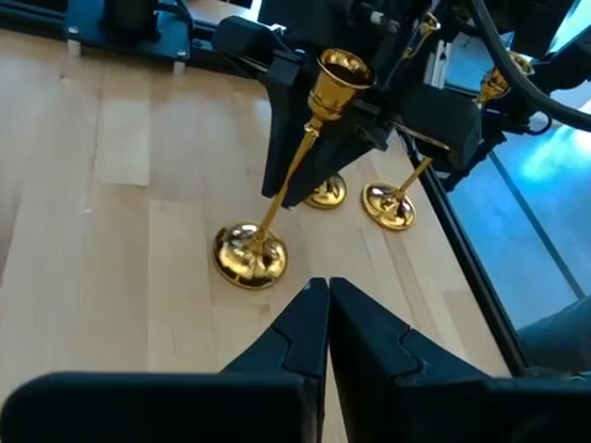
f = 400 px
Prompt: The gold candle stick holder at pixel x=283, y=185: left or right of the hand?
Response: For the gold candle stick holder at pixel x=283, y=185, it's left.

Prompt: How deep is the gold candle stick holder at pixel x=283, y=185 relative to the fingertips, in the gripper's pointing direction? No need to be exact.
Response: About 169 millimetres, forward only.

